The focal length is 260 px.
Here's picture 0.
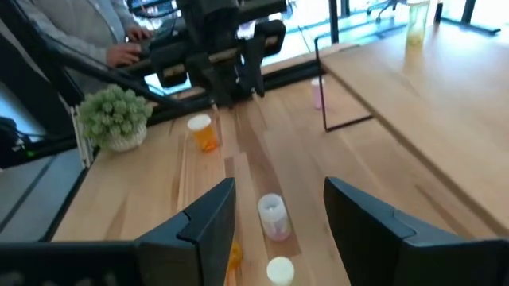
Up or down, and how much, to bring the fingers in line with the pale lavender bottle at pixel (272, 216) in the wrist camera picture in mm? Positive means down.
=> +135
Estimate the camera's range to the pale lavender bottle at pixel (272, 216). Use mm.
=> 310
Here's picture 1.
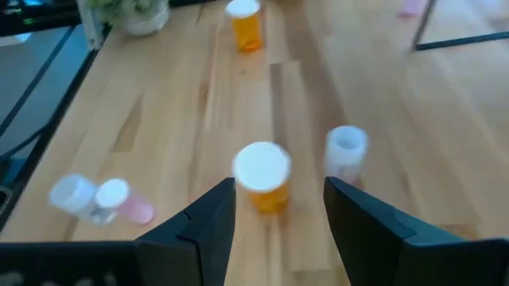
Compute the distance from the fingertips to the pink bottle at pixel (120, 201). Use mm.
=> 174
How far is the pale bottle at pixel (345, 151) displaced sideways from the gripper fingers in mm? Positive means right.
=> +60
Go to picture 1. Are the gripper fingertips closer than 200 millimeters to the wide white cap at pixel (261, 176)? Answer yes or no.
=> yes
